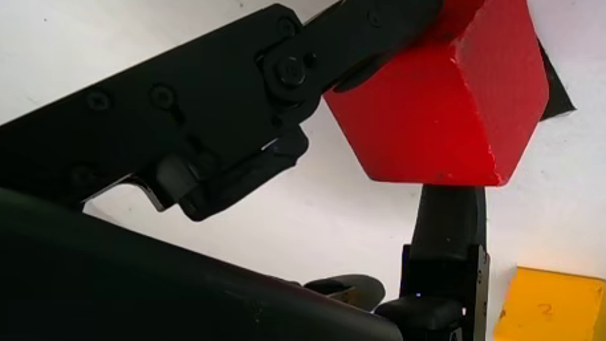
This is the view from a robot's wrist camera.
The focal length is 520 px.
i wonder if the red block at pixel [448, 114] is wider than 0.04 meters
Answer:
Yes.
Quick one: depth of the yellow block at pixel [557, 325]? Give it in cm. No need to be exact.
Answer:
26 centimeters.
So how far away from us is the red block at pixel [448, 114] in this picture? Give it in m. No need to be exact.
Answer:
0.13 meters.
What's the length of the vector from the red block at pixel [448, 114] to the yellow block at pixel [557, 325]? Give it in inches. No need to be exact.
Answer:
7 inches.
